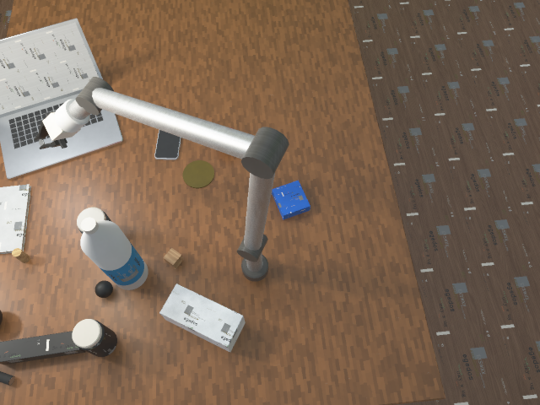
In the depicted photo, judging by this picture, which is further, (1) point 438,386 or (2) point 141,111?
(1) point 438,386

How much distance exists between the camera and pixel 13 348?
43.54 inches

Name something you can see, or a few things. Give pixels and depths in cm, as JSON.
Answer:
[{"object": "laptop", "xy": [43, 88], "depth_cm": 143.1}, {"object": "box", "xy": [290, 200], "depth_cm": 128.2}]

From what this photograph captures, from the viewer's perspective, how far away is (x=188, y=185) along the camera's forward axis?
1333 millimetres

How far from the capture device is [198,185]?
1.332m

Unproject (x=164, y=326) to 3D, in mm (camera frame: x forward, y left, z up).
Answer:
(1162, 258, -304)

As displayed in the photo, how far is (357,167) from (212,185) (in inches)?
16.32

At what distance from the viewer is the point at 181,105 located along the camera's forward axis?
146.2 cm

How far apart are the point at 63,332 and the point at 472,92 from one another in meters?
2.336

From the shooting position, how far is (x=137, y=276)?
115.8 cm

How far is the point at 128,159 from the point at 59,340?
0.525 metres

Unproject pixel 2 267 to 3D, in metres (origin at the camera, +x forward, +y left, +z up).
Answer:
(1.234, 0.692, -0.169)

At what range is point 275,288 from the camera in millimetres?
1201

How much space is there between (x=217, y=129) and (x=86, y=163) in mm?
778

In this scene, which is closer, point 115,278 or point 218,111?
point 115,278

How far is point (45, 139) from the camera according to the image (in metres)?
1.398

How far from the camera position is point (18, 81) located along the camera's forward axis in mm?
1398

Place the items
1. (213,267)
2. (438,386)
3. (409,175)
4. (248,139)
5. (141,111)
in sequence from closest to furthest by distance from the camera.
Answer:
1. (248,139)
2. (141,111)
3. (438,386)
4. (213,267)
5. (409,175)
